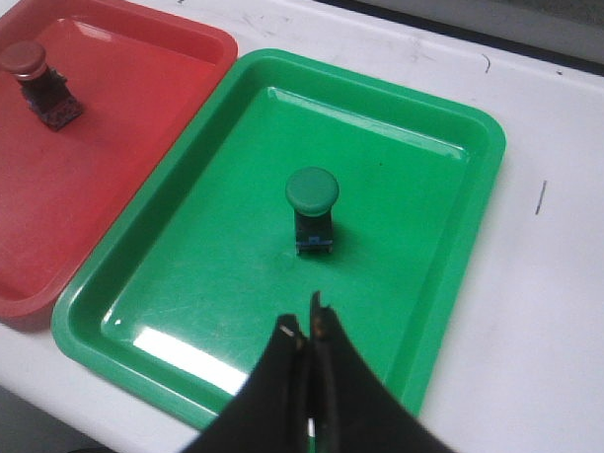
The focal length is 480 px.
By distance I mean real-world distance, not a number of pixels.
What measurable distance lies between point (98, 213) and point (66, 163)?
6.8 centimetres

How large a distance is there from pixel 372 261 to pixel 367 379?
1.021ft

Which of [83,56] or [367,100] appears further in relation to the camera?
[83,56]

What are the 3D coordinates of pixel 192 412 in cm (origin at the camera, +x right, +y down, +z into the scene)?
(-7.1, 12.1, 32.1)

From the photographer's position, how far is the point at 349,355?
9.1 centimetres

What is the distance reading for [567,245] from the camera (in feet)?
1.294

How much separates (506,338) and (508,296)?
3.3cm

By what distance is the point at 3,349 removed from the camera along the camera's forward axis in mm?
361

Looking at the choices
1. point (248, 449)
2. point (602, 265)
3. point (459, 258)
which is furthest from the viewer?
point (602, 265)

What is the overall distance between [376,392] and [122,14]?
536 millimetres

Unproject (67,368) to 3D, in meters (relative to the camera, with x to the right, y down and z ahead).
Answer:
(-0.169, 0.102, 0.353)

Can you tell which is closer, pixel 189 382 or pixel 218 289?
pixel 189 382

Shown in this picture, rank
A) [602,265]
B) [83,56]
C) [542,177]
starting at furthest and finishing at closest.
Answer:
[83,56]
[542,177]
[602,265]

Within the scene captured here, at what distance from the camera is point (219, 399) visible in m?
0.341

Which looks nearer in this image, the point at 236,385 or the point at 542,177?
the point at 236,385

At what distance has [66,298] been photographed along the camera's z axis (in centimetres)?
35.1

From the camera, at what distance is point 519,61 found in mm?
499

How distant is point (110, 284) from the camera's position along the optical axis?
374mm

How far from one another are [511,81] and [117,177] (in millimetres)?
389

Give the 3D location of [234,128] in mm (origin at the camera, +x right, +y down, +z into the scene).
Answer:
(-64, -93, 460)

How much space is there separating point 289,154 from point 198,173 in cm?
8.4

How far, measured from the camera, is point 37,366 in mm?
354

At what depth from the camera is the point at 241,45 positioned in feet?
1.707
